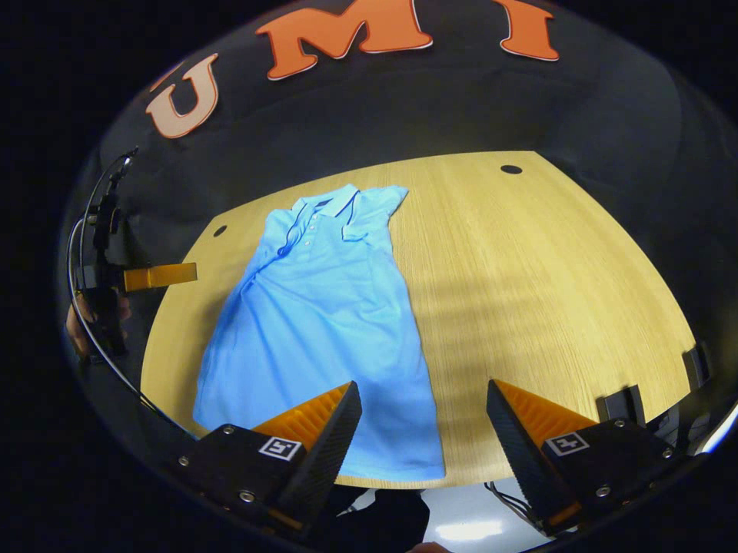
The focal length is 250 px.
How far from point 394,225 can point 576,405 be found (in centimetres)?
40.9

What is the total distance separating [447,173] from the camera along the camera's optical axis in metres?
0.512

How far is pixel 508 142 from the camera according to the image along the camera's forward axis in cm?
51.2

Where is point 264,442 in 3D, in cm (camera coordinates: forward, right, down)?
(7.0, -4.7, 7.2)

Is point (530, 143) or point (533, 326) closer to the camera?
point (533, 326)

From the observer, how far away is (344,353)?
0.927 ft

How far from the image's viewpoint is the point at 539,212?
347 mm

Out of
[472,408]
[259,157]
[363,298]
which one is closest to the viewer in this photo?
[472,408]

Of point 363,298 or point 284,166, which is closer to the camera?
point 363,298

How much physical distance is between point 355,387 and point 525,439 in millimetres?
107

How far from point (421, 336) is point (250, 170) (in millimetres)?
713

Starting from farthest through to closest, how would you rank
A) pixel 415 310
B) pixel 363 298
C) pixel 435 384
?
1. pixel 363 298
2. pixel 415 310
3. pixel 435 384

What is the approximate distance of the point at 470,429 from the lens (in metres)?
0.184

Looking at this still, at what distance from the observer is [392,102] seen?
1.448 feet

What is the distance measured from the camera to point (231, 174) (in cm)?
62.4

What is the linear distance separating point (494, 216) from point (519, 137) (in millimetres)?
393

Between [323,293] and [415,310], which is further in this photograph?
[323,293]

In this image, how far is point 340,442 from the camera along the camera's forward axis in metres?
0.097

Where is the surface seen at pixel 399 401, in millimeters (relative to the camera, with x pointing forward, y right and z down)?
(226, 26, 148)

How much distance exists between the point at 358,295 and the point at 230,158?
63.4 cm

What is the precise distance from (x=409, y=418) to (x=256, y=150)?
0.757m

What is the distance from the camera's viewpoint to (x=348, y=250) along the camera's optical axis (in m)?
0.408

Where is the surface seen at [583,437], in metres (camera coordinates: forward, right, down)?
(0.045, 0.075, 0.070)
